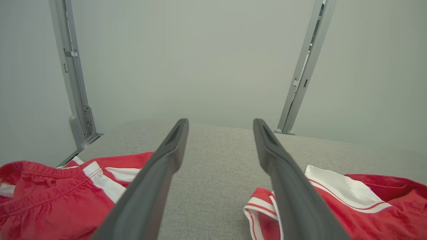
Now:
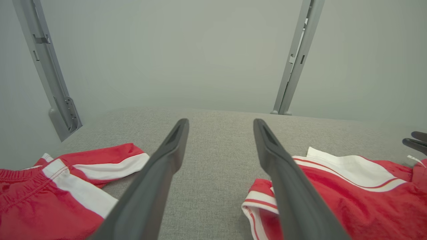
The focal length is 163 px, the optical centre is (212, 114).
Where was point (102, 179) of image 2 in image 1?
[127, 181]
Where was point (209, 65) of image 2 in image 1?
[219, 84]
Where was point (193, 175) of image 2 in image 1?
[203, 183]
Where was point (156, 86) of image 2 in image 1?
[169, 100]
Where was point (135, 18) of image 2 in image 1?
[155, 40]
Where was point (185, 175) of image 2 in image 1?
[196, 182]
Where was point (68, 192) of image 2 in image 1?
[101, 189]
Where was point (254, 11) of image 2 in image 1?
[262, 39]
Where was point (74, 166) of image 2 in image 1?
[105, 168]
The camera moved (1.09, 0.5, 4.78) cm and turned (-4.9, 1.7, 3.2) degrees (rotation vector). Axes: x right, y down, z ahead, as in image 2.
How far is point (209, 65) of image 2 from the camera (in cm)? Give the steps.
Same point in image 1: (219, 84)
Lens distortion: small
Without the rotation = (219, 84) rotated by (4.9, -1.7, -3.2) degrees = (212, 69)
Disparity in y = 69 - 65 = 4 px, too small to triangulate
Estimated depth ≈ 68.1 cm
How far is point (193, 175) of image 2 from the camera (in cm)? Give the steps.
Same point in image 1: (203, 183)
Lens distortion: small
Without the rotation = (203, 183) rotated by (4.9, -1.7, -3.2) degrees = (202, 168)
Disparity in x = 202 - 193 = 9 px, too small to triangulate
Estimated depth ≈ 25.2 cm
